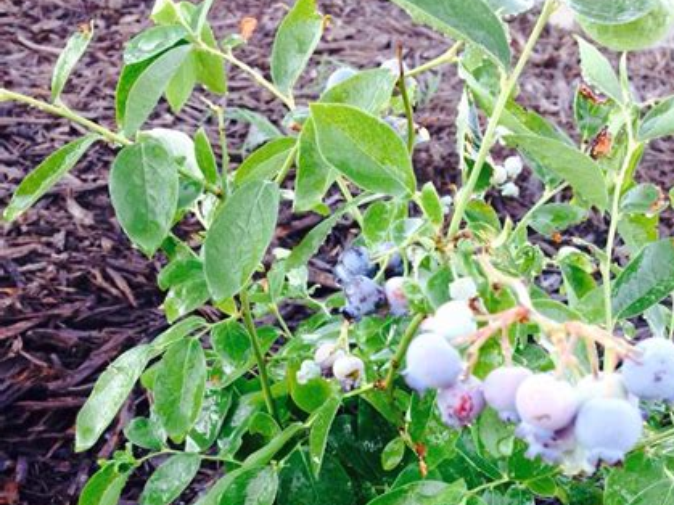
Q: Planning a pinch grasp on the stem near [259, 357]: how wide is it?
A: Edge to edge, the stem near [259, 357] spans 3 mm.
Q: Teleop here, how wide is the blueberry near [608, 428] so I can set the jaws?
A: The width of the blueberry near [608, 428] is 15 mm.
Q: Quick one: depth of the stem near [259, 357]?
A: The range from the camera to the stem near [259, 357] is 491 mm.
